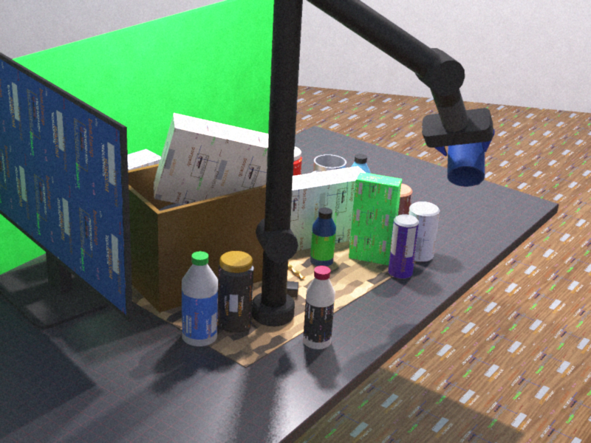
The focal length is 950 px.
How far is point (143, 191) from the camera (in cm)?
197.1
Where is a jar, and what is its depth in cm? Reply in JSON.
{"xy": [235, 292], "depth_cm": 178.1}
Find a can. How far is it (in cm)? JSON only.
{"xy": [403, 246], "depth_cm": 200.0}
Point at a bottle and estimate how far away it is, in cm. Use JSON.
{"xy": [199, 303], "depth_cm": 174.1}
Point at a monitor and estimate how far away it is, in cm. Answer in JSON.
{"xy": [63, 200], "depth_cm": 175.2}
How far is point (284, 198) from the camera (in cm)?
174.5
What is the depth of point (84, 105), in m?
1.590
